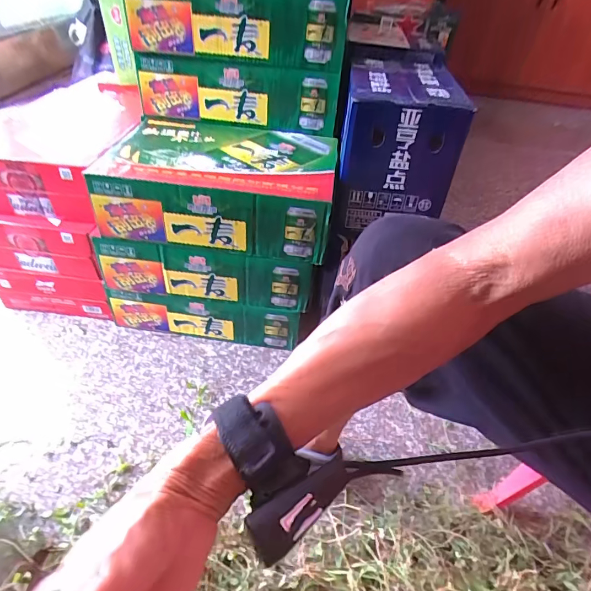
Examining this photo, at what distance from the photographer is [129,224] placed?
724mm

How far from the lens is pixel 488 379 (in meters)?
0.335

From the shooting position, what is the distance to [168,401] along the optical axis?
0.781 m

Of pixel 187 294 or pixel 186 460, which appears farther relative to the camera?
pixel 187 294

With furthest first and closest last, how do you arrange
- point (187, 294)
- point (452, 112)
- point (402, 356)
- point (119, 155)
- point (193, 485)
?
point (187, 294)
point (119, 155)
point (452, 112)
point (402, 356)
point (193, 485)

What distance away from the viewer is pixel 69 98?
46.94 inches

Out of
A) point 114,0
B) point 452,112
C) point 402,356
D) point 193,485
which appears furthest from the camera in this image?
point 114,0

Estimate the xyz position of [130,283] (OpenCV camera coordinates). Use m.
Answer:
(-0.322, -0.024, 0.808)

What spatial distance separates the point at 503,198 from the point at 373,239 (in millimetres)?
1586

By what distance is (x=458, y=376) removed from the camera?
0.358 metres

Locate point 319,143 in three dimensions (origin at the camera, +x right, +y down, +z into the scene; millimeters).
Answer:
(49, -313, 848)

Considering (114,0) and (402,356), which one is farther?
(114,0)

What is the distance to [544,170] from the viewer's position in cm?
209.9

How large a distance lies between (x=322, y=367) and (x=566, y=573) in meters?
0.558

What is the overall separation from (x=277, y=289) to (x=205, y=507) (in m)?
0.557

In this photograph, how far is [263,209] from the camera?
0.671 meters

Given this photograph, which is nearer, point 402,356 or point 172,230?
point 402,356

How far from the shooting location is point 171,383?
31.82 inches

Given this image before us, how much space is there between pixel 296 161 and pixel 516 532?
68.3 cm

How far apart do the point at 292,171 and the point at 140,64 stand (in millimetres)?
408

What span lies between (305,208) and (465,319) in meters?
0.433

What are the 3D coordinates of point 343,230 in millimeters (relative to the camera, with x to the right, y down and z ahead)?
(90, -123, 781)

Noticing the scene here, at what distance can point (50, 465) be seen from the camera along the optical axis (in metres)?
0.675
